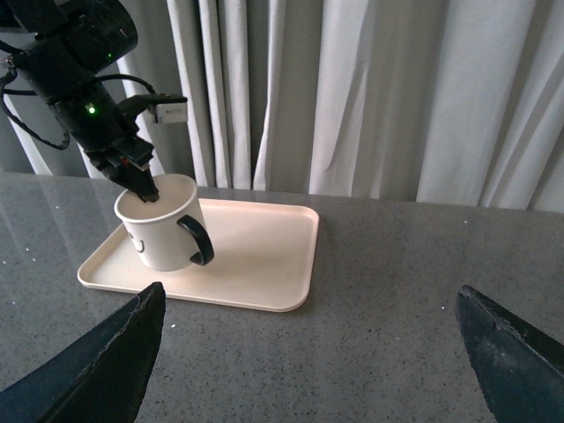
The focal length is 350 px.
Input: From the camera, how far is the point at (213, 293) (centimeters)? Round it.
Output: 44 centimeters.
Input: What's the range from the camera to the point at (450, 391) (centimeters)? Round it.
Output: 33 centimeters.
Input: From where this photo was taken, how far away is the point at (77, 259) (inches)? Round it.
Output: 20 inches.
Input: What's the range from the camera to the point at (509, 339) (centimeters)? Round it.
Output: 8 centimeters.
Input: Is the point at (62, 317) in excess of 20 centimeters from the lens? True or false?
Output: True.
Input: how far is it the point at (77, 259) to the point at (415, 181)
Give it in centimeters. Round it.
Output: 55 centimeters.
